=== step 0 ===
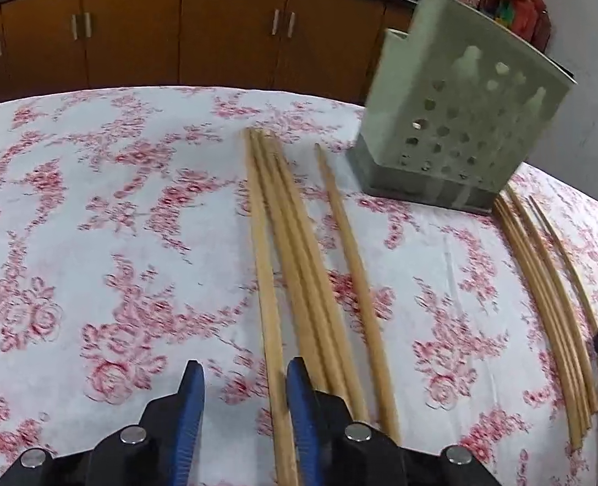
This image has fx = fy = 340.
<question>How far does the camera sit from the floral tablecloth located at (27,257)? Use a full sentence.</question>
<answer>The depth of the floral tablecloth located at (27,257) is 13.4 centimetres.</answer>
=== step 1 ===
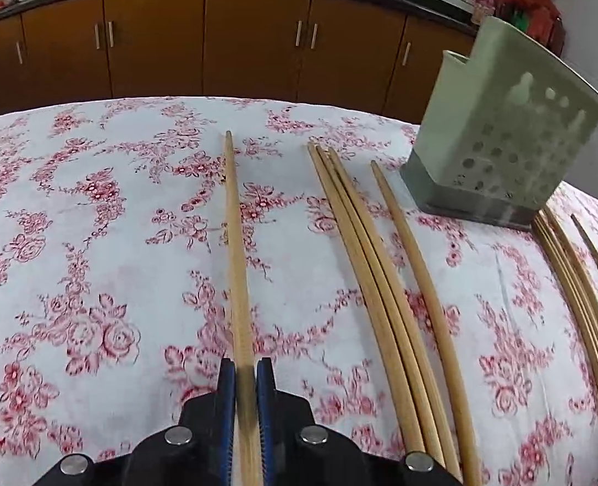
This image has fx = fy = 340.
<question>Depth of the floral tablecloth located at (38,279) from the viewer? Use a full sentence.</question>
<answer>The floral tablecloth located at (38,279) lies at roughly 13.1 centimetres from the camera.</answer>
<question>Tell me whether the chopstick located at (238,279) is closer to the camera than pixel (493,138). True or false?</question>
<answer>true</answer>
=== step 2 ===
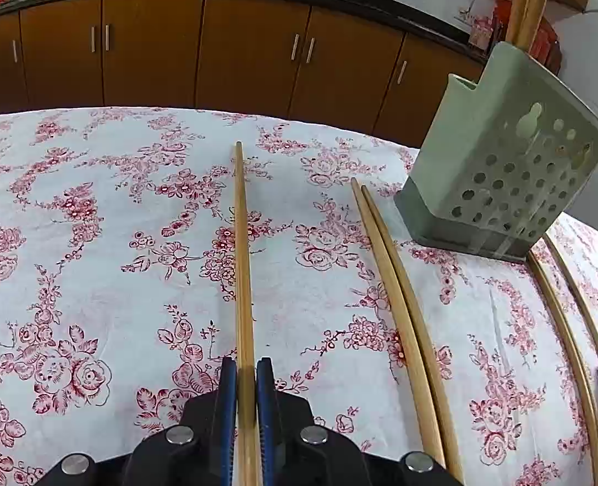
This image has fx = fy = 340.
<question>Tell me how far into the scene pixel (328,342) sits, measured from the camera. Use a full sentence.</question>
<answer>The estimated depth of pixel (328,342) from the camera is 14.6 centimetres.</answer>
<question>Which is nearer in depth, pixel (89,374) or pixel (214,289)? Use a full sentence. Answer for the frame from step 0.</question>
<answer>Pixel (89,374) and pixel (214,289) differ in depth, and the closer of them is pixel (89,374).</answer>
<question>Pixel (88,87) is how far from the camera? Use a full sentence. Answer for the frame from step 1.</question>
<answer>In camera coordinates, pixel (88,87) has a depth of 109.7 centimetres.</answer>
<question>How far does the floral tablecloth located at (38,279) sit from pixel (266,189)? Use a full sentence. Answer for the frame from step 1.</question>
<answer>Taking depth into account, pixel (266,189) and the floral tablecloth located at (38,279) are 14.1 centimetres apart.</answer>
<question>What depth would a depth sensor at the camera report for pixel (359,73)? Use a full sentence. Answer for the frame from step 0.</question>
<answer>Pixel (359,73) lies at roughly 129.1 centimetres from the camera.</answer>
